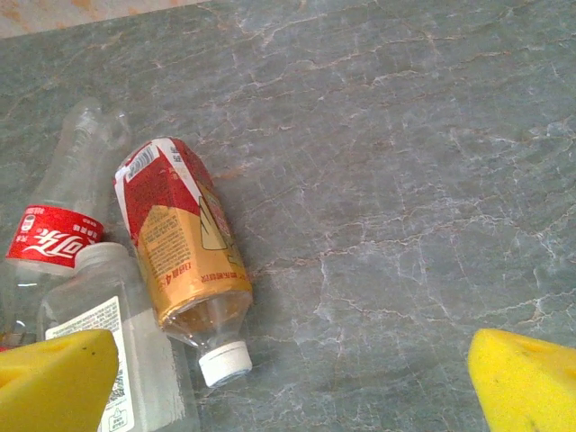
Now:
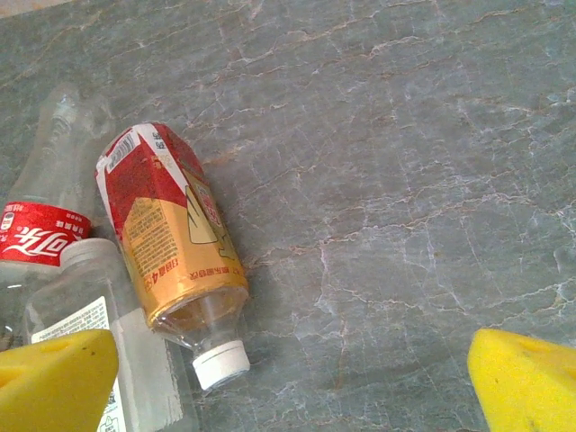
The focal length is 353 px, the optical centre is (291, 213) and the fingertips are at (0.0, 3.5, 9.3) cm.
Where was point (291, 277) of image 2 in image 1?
[292, 286]
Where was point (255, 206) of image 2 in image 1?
[260, 219]
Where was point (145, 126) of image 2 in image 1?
[163, 140]
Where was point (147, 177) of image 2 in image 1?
[164, 187]
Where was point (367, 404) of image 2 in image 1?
[360, 406]
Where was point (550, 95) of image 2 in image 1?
[532, 129]
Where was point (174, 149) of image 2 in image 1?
[189, 163]
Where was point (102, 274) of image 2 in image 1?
[115, 276]
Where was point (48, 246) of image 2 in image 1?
[64, 248]
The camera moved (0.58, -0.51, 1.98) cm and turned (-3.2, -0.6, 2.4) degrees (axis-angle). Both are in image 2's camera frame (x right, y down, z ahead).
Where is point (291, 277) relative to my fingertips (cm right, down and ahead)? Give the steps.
In image 1: (292, 286)
Lens distortion: small
Corrected for the turn = (292, 286) rotated by (3.2, 0.6, -2.4) degrees = (298, 265)
Parallax in y = 265 - 277 = -12 px
Pixels from centre = 265 - 213 = 52 px
Depth = (focal length × move down - pixels from centre × move ahead) / parallax = (353 × (-0.51) - 52 × 1.98) / (-12) = (-180.03 - 102.96) / (-12) = -282.99 / (-12) = 23.6 cm
Right of the camera = (x - centre x) × depth / focal length = (291 - 291) × 23.6 / 353 = 0.0 cm
Down from the camera = (y - centre y) × depth / focal length = (277 - 213) × 23.6 / 353 = 4.3 cm
From the fingertips = (right, down, depth) - fingertips = (0.0, 4.3, 23.6) - (0.0, 3.5, 9.3) = (0.0, 0.8, 14.3) cm
Would the fingertips close on that exact spot? no
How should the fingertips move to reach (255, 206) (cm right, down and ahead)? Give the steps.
In image 1: (260, 219)
Lens distortion: small
Corrected for the turn = (260, 219) rotated by (3.2, 0.6, -2.4) degrees = (264, 201)
Parallax in x = 264 - 255 = 9 px, too small to triangulate
Depth ≈ 27.3 cm
Right of the camera = (x - centre x) × depth / focal length = (255 - 291) × 27.3 / 353 = -2.8 cm
Down from the camera = (y - centre y) × depth / focal length = (206 - 213) × 27.3 / 353 = -0.5 cm
From the fingertips = (right, down, depth) - fingertips = (-2.8, -0.5, 27.3) - (0.0, 3.5, 9.3) = (-2.8, -4.0, 18.0) cm
Would the fingertips close on that exact spot? no
